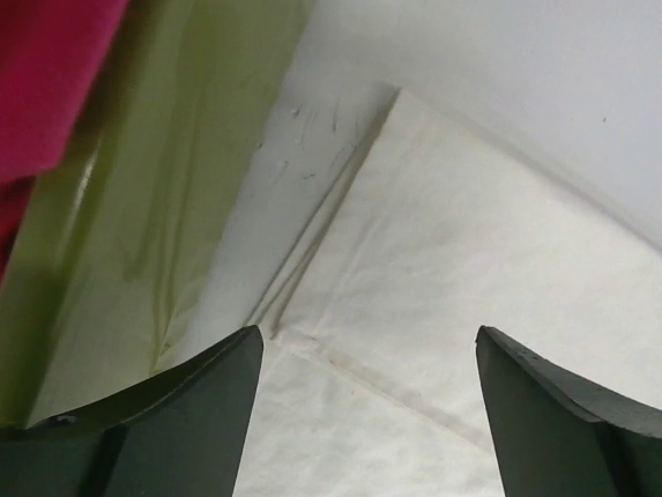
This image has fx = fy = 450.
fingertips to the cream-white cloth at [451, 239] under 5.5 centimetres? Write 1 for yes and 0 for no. 0
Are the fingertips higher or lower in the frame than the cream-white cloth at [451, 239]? lower
